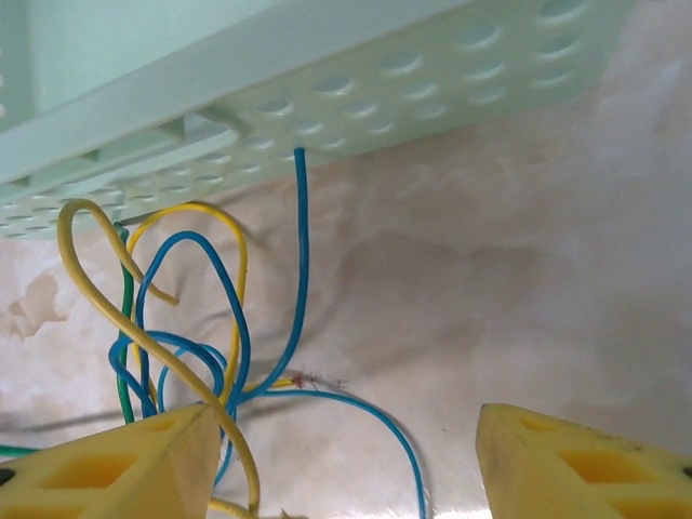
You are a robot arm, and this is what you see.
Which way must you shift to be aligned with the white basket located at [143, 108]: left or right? Left, judging by the image.
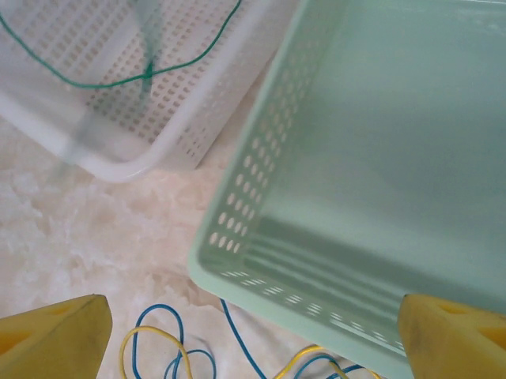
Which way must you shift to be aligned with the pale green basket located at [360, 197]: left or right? Right, judging by the image.
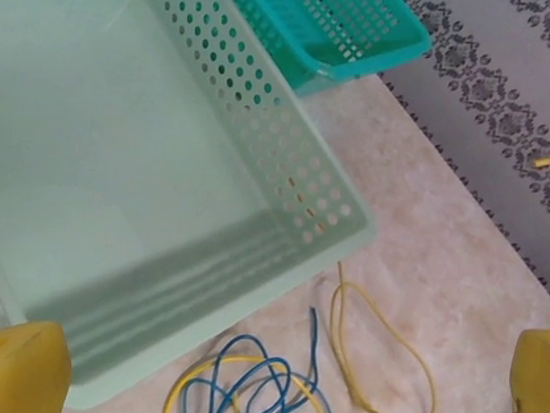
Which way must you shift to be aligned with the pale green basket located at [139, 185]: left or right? Left, judging by the image.
